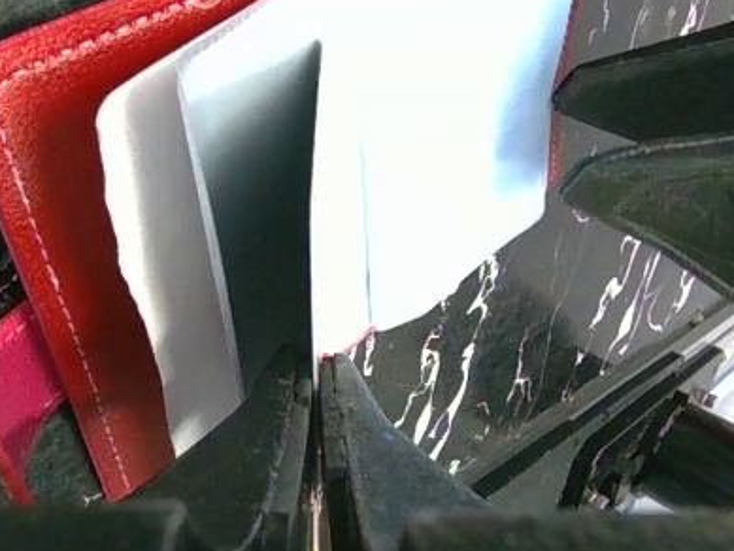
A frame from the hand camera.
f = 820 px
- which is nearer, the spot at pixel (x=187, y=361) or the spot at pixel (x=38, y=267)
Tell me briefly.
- Looks like the spot at pixel (x=38, y=267).
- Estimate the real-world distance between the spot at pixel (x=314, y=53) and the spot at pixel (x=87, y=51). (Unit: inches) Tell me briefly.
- Estimated: 1.7 inches.
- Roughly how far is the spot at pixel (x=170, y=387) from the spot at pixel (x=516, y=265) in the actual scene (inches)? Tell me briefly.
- approx 5.8 inches
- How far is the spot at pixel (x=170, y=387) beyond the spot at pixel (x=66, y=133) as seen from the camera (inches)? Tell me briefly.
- About 1.2 inches further away.
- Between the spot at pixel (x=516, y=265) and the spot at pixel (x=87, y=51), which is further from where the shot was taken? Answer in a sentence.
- The spot at pixel (x=516, y=265) is the more distant one.
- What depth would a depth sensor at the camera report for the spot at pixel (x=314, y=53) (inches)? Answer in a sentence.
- The camera is 5.6 inches from the spot at pixel (x=314, y=53).
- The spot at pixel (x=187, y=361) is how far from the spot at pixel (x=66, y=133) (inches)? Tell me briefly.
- Approximately 1.9 inches.
